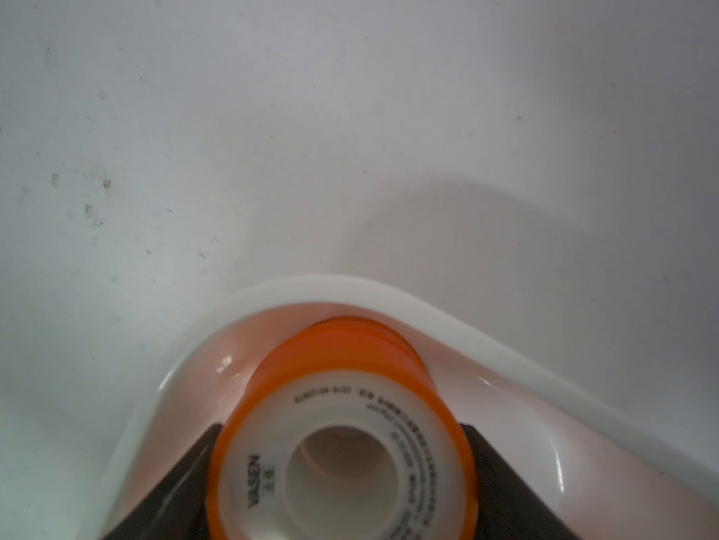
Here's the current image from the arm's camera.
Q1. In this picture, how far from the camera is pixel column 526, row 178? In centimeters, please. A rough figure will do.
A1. ~13 cm

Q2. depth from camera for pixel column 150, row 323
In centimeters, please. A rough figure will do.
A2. ~13 cm

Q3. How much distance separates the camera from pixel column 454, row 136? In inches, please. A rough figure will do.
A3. ~5 in

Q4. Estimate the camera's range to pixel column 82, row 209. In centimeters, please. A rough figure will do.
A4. ~13 cm

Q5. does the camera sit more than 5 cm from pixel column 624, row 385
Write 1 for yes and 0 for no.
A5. 1

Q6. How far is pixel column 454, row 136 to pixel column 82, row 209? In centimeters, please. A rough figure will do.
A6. ~17 cm

